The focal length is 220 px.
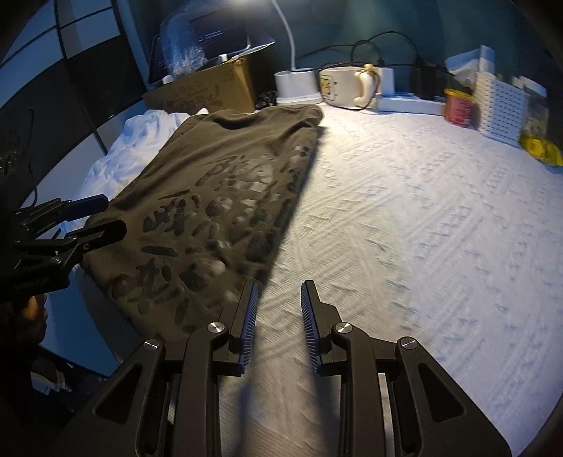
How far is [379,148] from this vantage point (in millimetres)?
239

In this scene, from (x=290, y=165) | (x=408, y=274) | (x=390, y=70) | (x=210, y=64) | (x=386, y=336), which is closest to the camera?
(x=386, y=336)

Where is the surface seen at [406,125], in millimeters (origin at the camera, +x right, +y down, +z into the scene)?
(203, -166, 276)

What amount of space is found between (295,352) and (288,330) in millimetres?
15

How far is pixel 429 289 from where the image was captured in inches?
4.64

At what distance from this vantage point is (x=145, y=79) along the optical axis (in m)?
0.422

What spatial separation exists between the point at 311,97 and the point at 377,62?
0.550 feet

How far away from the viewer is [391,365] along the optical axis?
6.0 cm

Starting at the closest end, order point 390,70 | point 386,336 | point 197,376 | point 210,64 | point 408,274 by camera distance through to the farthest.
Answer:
1. point 197,376
2. point 386,336
3. point 408,274
4. point 390,70
5. point 210,64

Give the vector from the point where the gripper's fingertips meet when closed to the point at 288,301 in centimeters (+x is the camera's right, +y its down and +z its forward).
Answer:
(0.4, 1.1, 0.7)

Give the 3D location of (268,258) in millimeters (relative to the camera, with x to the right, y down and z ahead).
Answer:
(-8, 21, 155)

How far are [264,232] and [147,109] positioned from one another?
0.506 metres

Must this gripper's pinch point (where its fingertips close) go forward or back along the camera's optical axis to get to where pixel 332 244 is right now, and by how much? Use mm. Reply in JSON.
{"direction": "forward", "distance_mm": 31}

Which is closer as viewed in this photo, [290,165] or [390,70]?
[290,165]

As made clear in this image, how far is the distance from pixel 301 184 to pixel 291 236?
6.8 centimetres

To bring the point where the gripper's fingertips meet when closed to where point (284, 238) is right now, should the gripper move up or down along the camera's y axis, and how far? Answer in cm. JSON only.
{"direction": "up", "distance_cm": 2.9}

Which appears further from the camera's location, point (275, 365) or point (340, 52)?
point (340, 52)

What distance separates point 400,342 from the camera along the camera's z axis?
6.4 centimetres

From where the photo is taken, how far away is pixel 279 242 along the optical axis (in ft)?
0.555

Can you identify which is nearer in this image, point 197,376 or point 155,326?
point 197,376

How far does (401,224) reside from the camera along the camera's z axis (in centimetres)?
15.8

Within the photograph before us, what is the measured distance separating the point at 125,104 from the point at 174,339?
0.623 metres

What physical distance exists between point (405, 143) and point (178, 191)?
288 mm

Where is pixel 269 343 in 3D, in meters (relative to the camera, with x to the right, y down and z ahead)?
(-0.007, 0.070, 0.119)

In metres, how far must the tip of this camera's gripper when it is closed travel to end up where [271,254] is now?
0.035

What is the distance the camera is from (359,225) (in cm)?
16.7

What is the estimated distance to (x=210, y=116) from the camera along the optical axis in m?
0.307
